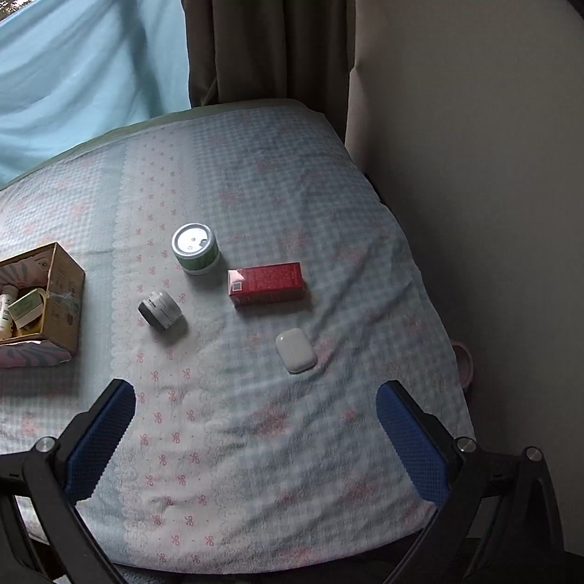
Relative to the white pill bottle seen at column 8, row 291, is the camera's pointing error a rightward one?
yes
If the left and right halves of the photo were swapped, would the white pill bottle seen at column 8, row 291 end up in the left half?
no
